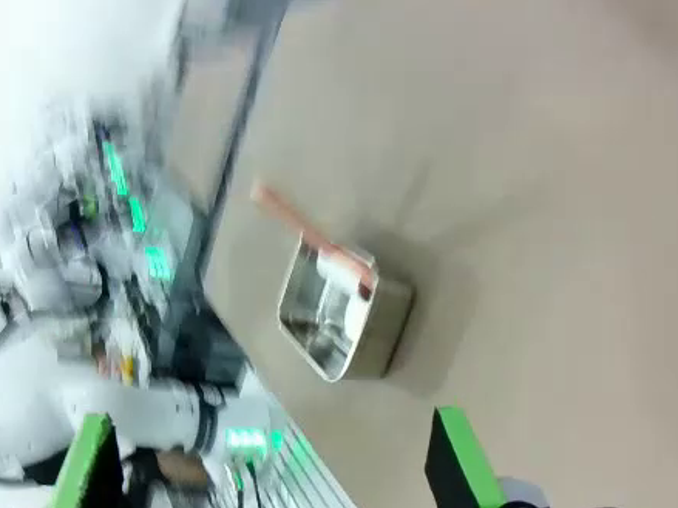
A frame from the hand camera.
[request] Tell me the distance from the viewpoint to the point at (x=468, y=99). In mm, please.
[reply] 549
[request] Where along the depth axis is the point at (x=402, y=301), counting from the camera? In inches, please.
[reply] 21.4
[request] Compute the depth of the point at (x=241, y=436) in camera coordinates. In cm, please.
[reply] 100.8
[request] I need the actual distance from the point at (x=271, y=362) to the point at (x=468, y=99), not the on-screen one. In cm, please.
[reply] 45.9
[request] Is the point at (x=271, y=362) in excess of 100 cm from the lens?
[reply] no
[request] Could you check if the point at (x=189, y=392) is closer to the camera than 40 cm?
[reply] no
